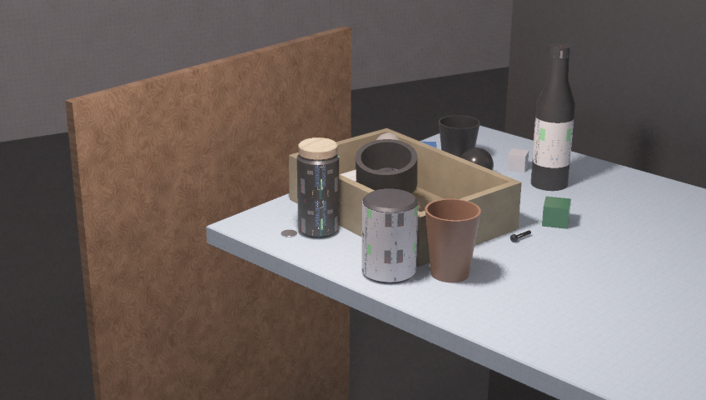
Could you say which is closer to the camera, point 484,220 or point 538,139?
point 484,220

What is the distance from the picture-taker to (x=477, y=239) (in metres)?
1.586

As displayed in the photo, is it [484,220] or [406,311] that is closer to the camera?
[406,311]

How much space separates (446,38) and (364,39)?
0.467 metres

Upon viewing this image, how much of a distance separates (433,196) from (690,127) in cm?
51.4

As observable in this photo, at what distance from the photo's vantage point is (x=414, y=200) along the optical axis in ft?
4.778

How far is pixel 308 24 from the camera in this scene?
513.1cm

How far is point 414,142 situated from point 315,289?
0.361 meters

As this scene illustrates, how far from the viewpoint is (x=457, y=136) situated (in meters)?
1.822

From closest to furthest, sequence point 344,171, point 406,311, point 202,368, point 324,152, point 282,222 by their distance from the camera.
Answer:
point 406,311
point 324,152
point 282,222
point 344,171
point 202,368

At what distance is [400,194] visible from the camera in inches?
58.04

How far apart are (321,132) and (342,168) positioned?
489 millimetres

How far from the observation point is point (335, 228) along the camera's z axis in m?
1.606

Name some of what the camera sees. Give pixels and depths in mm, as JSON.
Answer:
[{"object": "jar", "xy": [318, 187], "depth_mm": 1567}]

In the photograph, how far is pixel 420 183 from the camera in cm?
177.0

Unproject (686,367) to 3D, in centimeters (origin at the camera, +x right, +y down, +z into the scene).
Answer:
(38.8, 19.5, 128.6)

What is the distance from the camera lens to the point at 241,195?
212.5 centimetres

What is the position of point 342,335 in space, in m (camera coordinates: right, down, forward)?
(-0.023, 0.305, 2.490)
